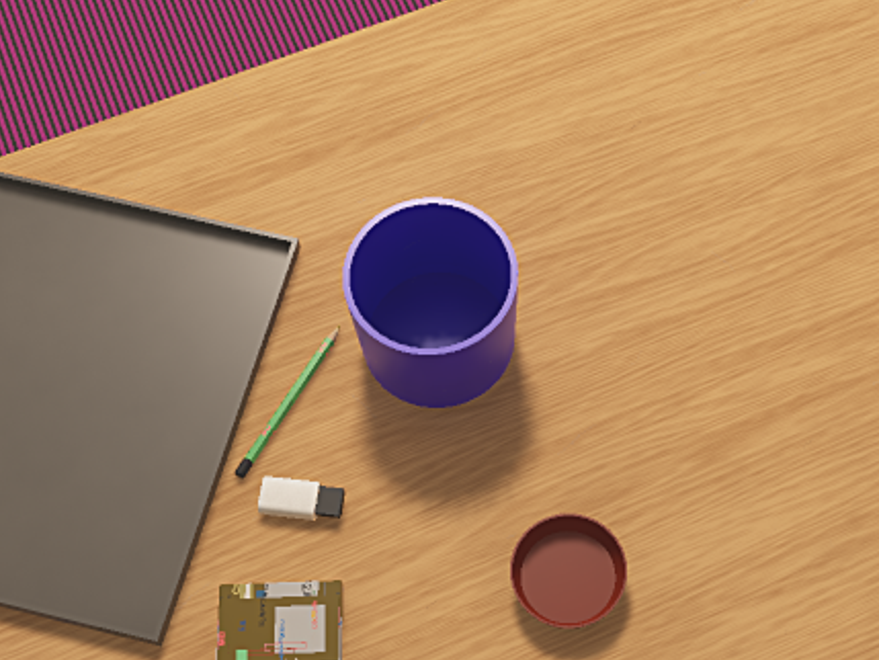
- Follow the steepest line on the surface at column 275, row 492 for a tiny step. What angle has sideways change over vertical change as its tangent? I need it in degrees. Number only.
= 89
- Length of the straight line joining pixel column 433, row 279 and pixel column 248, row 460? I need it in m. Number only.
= 0.167
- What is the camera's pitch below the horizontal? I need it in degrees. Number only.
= 65
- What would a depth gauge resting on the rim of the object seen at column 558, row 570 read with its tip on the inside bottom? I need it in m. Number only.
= 0.015
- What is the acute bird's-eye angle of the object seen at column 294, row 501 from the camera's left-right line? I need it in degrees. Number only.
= 8
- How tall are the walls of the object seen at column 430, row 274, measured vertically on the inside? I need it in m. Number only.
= 0.089
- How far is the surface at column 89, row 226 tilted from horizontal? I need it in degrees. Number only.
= 0
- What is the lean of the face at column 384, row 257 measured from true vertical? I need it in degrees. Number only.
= 2
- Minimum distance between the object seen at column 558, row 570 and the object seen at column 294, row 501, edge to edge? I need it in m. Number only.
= 0.109
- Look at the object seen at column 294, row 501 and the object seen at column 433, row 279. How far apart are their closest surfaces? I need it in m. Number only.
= 0.069
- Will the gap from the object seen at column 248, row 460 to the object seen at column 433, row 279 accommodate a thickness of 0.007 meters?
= Yes.
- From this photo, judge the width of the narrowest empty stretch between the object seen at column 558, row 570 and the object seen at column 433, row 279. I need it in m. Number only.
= 0.095
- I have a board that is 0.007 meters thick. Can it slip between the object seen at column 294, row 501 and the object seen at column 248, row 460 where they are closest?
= Yes.
